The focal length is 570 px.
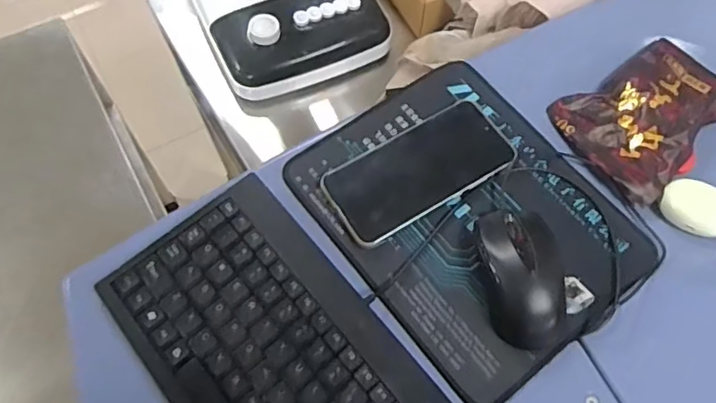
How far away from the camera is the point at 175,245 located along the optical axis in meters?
0.434

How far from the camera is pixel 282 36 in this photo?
2.749 feet

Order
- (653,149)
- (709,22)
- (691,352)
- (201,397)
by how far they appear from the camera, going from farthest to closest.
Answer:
1. (709,22)
2. (653,149)
3. (691,352)
4. (201,397)

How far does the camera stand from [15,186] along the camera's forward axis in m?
0.791

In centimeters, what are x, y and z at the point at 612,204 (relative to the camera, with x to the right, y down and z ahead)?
(22.0, 0.2, 48.5)

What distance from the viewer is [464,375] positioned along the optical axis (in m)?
0.415

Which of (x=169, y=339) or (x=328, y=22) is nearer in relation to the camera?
(x=169, y=339)

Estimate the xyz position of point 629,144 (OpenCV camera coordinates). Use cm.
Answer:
(24.7, -5.2, 51.0)

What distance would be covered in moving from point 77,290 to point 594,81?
49.1 centimetres

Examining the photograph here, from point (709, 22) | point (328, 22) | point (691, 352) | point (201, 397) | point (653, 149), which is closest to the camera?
point (201, 397)

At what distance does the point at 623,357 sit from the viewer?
0.423 metres

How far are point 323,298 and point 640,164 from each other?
1.018ft

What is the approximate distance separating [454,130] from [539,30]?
16.6cm

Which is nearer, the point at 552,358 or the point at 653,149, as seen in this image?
the point at 552,358

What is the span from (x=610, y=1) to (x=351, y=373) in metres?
0.453

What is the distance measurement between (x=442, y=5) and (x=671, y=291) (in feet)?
1.846

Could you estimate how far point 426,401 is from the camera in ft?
1.268

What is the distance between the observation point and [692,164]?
518mm

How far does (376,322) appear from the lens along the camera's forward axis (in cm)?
40.9

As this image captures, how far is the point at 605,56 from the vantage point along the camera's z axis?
1.806 feet

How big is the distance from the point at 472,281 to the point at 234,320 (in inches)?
7.25

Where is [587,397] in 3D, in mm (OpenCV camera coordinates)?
(168, 143, 411)

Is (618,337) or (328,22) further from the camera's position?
(328,22)
